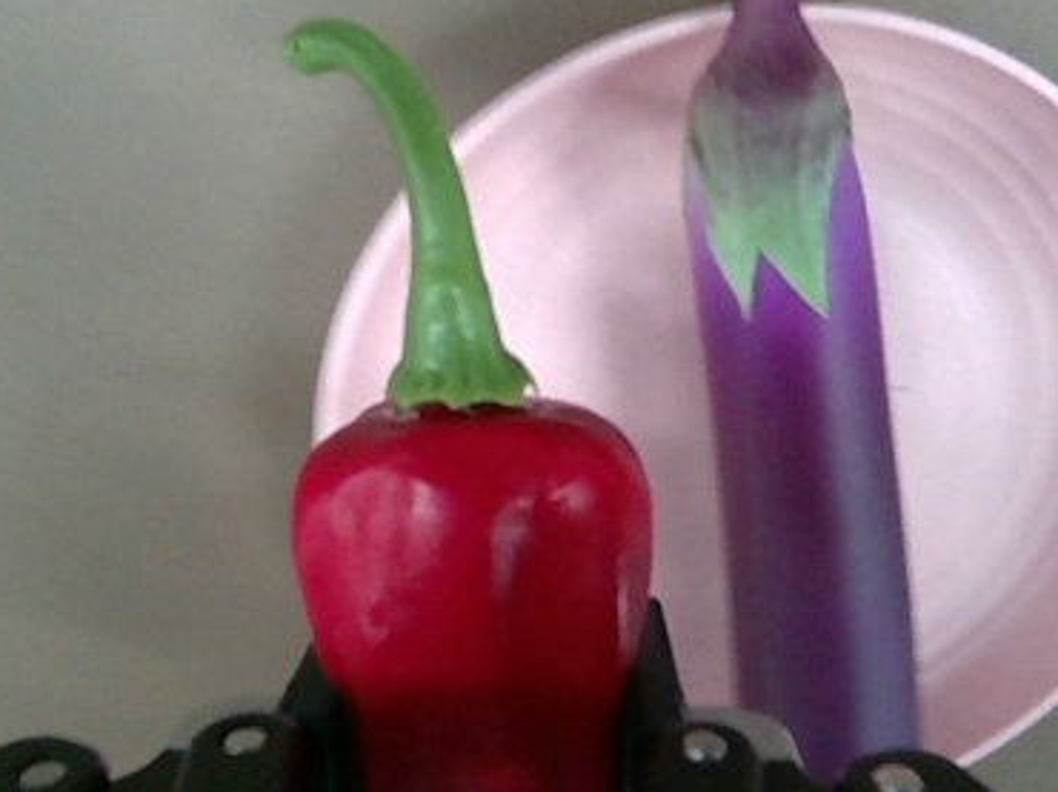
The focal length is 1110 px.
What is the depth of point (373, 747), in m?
0.125
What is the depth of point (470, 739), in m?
0.121
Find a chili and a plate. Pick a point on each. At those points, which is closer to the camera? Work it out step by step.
Chili: at (470, 581), depth ≈ 11.8 cm
Plate: at (1042, 416), depth ≈ 26.7 cm
Compare the depths: 11.8 < 26.7
Answer: chili
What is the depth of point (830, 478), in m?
0.218
